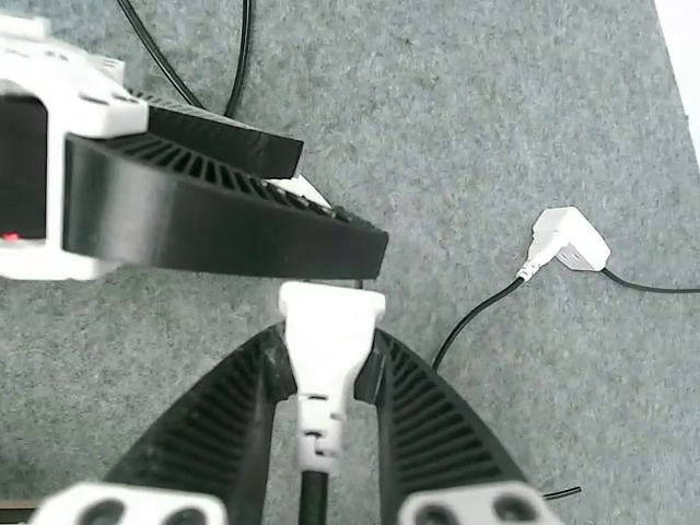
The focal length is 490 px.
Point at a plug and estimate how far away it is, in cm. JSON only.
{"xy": [564, 235], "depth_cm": 33.3}
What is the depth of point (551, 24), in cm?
35.6
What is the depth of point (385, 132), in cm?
31.6
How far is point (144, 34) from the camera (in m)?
0.266
